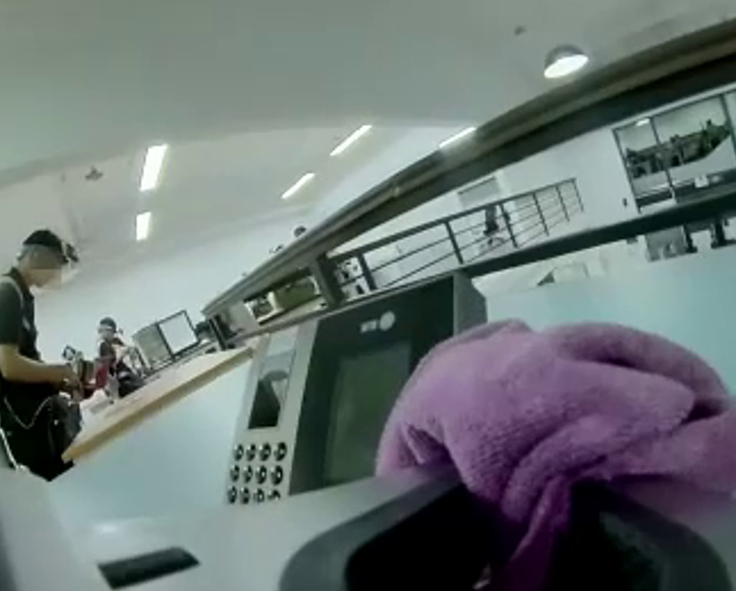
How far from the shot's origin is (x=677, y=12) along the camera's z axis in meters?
2.362

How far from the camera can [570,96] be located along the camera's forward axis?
15.61 inches

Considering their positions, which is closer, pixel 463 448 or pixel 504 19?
pixel 463 448

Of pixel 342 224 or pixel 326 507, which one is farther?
pixel 342 224

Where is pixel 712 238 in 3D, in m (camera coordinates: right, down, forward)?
(5.964, -1.057, 3.995)

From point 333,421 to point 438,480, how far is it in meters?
0.087

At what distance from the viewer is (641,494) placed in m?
0.058

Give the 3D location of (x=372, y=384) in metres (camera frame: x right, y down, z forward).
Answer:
(0.001, 0.040, 0.160)

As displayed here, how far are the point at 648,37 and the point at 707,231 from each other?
364.8 centimetres

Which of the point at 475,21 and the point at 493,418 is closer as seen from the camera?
the point at 493,418

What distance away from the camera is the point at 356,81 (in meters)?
3.012

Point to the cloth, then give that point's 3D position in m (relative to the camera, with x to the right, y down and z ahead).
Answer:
(563, 436), at (0.046, 0.037, 0.073)

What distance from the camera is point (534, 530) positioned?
0.242ft

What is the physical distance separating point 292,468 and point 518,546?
119 millimetres

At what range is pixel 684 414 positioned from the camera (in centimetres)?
6.1

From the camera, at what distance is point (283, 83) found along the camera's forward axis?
2.682m

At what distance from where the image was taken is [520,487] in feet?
0.250

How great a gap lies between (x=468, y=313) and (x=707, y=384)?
10.1 cm

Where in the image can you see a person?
[19, 350]
